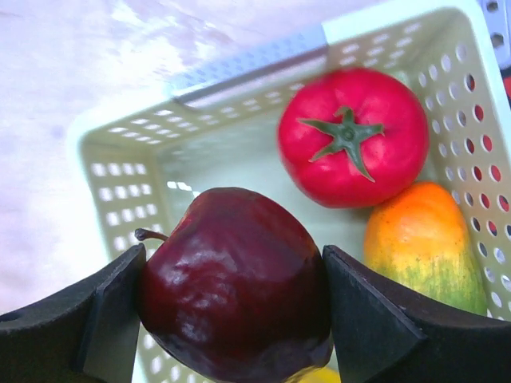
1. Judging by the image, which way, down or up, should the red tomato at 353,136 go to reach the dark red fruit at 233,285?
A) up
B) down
B
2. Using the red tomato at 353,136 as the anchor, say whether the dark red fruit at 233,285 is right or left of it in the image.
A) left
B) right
A
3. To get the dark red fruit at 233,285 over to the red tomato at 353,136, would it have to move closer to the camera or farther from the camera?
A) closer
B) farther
B
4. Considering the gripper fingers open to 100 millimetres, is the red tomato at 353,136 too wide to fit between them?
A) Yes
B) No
B
